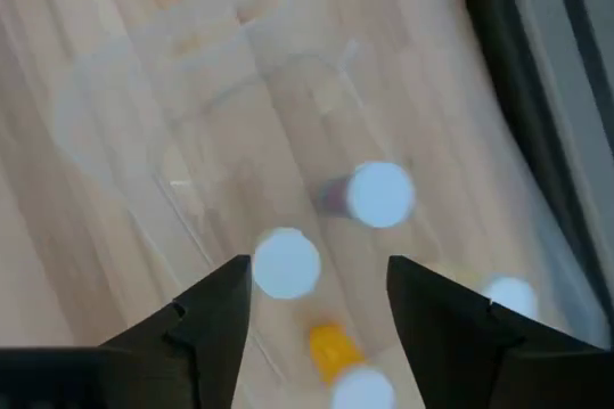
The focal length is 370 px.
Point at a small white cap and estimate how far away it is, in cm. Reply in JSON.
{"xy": [363, 391], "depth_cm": 17.9}
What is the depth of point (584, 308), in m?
0.238
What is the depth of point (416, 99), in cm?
22.1
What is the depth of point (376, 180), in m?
0.148
